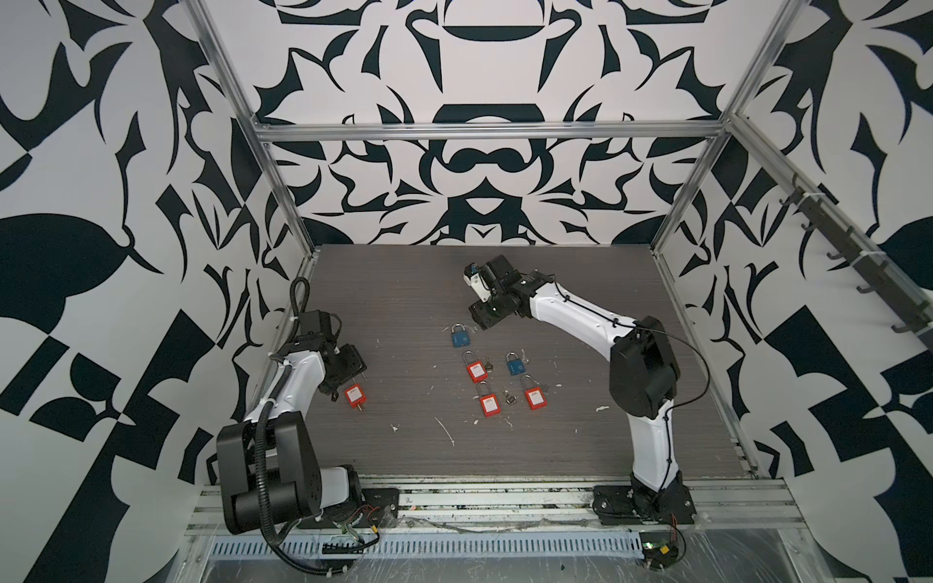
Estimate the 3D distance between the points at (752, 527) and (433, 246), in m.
1.076
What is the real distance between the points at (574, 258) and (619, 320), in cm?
70.9
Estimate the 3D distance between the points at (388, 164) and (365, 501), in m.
0.849
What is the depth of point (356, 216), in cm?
119.5
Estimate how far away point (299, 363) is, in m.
0.580
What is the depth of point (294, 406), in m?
0.482
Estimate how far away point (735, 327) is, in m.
0.928
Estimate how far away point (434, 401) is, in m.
0.906
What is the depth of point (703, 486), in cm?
79.1
